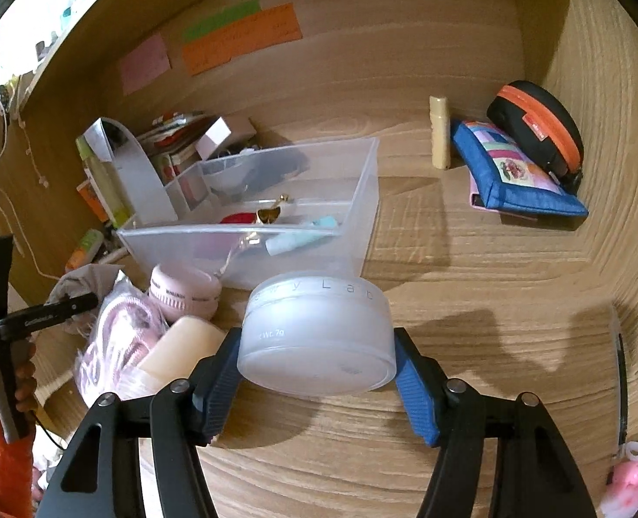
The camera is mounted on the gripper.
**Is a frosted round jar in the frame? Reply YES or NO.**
YES

